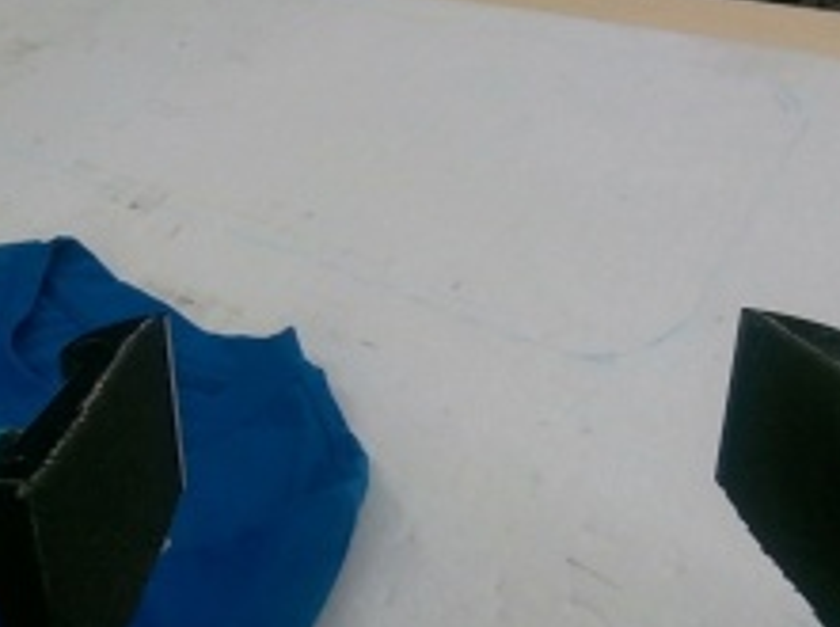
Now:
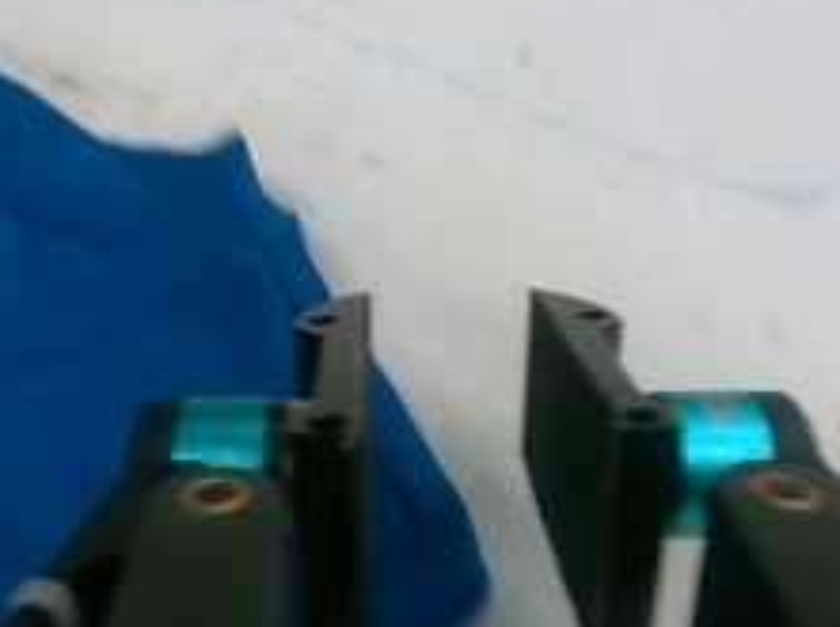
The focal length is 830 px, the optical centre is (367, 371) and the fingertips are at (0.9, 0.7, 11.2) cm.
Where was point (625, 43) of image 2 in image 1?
[513, 277]
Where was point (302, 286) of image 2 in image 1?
[325, 407]
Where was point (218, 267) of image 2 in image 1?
[278, 398]
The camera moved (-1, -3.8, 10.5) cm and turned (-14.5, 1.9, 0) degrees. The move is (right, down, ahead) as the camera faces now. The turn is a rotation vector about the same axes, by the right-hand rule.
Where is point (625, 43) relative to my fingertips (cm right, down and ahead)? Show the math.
In image 1: (513, 277)
Lens distortion: small
Without the rotation = (513, 277) rotated by (14.5, -1.9, 0) degrees = (493, 54)
Disparity in x = 493 - 625 = -132 px
Pixels from centre = 493 - 367 = 126 px
Depth = (focal length · move right - pixels from centre · move ahead) / disparity = (830 · (-1) - 126 · 10.5) / (-132) = (-830 - 1323) / (-132) = -2153 / (-132) = 16.3 cm
Right of the camera = (x - centre x) · depth / focal length = (625 - 367) · 16.3 / 830 = 5.1 cm
Down from the camera = (y - centre y) · depth / focal length = (43 - 371) · 16.3 / 830 = -6.4 cm
From the fingertips = (right, down, depth) - fingertips = (5.1, -6.4, 16.3) - (0.9, 0.7, 11.2) = (4.2, -7.1, 5.1) cm
Is that point where the fingertips would close? no
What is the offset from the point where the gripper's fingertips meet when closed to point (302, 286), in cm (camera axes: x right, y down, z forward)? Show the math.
In image 1: (325, 407)
Lens distortion: small
Without the rotation = (325, 407) rotated by (14.5, -1.9, 0) degrees = (296, 194)
Disparity in y = 194 - 286 = -92 px
Pixels from centre = 194 - 371 = -177 px
Depth = (focal length · move down - pixels from centre · move ahead) / disparity = (830 · (-3.8) - (-177) · 10.5) / (-92) = (-3154 - (-1858.5)) / (-92) = -1295.5 / (-92) = 14.1 cm
Right of the camera = (x - centre x) · depth / focal length = (302 - 367) · 14.1 / 830 = -1.1 cm
Down from the camera = (y - centre y) · depth / focal length = (286 - 371) · 14.1 / 830 = -1.4 cm
From the fingertips = (right, down, depth) - fingertips = (-1.1, -1.4, 14.1) - (0.9, 0.7, 11.2) = (-2.0, -2.1, 2.9) cm
Is that point where the fingertips would close? no
